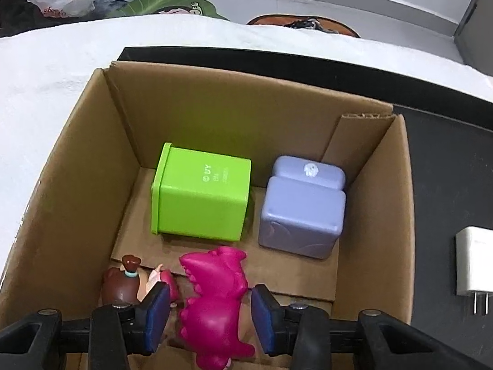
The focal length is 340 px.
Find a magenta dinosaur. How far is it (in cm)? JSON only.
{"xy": [214, 309], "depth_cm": 14.3}
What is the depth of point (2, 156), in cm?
26.5
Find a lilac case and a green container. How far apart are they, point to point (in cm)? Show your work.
Lilac case: pixel (303, 210), depth: about 17.7 cm
Green container: pixel (203, 199), depth: about 17.8 cm
Gap in the image plane: about 5.4 cm
Depth gap = 17.8 - 17.7 = 0.1 cm
Distance = sqrt(gap in the image plane^2 + depth gap^2) = sqrt(5.4^2 + 0.1^2) = 5.4 cm
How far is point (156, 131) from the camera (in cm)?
20.3
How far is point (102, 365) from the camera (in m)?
0.06
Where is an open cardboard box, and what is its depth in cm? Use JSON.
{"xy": [373, 201], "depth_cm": 16.2}
